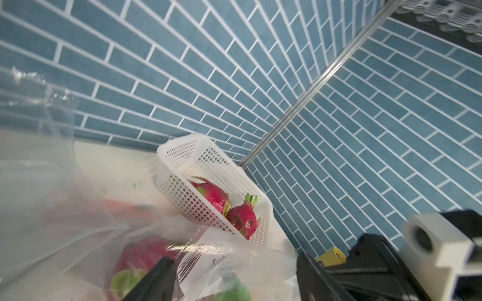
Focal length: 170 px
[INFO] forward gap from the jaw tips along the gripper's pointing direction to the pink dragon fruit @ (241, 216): 0.271 m
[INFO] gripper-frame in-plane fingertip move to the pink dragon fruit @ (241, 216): right: 0.016 m, down: 0.234 m
